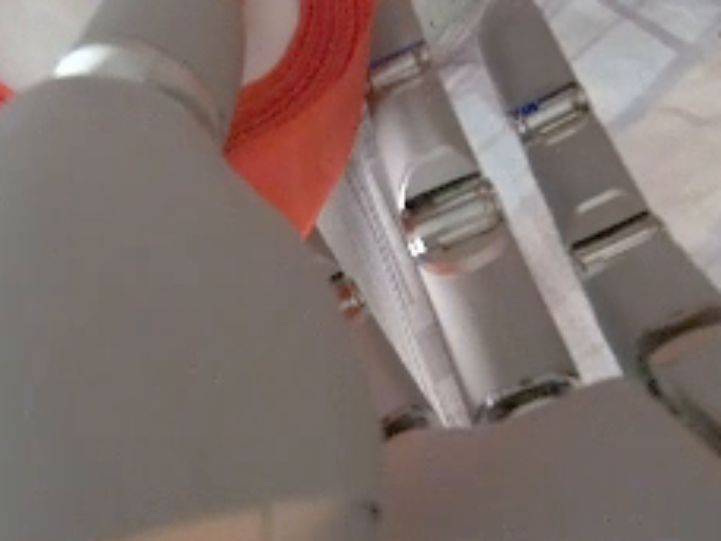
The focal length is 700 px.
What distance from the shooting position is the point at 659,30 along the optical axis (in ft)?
2.180

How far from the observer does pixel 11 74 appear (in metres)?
0.103

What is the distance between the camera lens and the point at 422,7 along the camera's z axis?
0.919 metres

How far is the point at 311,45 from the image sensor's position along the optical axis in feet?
0.379
